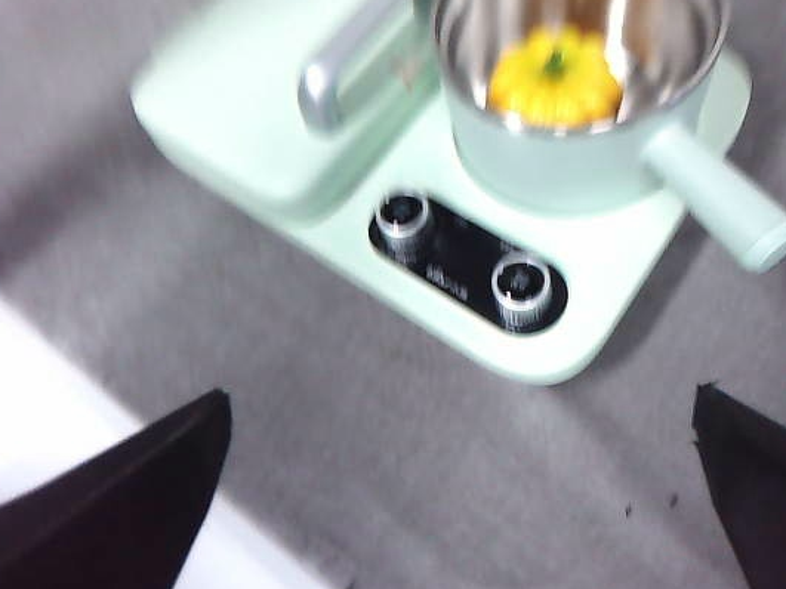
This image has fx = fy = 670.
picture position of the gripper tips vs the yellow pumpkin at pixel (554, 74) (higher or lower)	lower
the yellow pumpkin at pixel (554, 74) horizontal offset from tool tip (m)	right 0.053
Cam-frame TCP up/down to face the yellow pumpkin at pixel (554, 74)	up
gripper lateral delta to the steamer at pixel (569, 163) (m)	right 0.055
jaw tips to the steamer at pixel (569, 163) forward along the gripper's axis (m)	0.236
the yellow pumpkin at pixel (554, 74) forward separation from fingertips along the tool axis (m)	0.289
